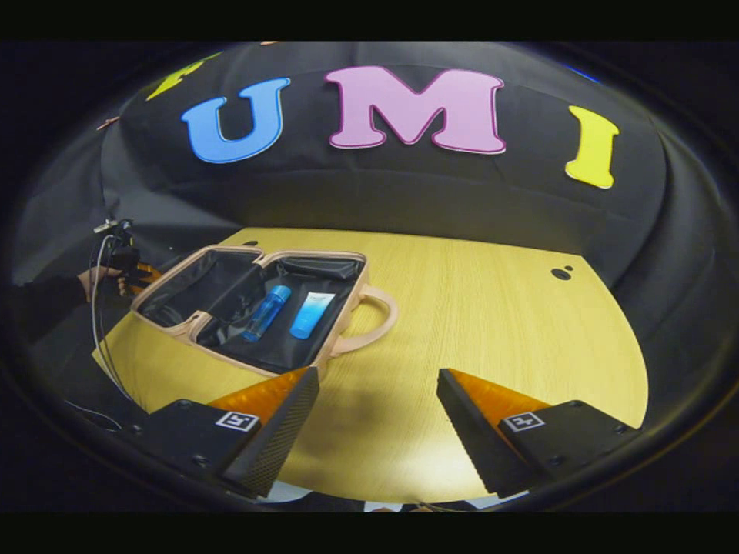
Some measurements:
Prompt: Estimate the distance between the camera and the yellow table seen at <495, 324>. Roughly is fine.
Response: approximately 392 mm

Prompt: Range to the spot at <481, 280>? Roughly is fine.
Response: approximately 498 mm

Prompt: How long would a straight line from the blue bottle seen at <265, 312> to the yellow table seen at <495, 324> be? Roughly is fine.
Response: approximately 411 mm

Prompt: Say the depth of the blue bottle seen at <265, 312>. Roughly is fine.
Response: approximately 407 mm

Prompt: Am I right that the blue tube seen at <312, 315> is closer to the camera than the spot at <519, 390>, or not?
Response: no

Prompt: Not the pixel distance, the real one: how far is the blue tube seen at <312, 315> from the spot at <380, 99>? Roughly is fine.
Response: approximately 501 mm

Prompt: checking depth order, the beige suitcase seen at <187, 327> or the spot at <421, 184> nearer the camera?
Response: the beige suitcase seen at <187, 327>

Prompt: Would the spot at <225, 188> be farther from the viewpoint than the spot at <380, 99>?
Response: yes

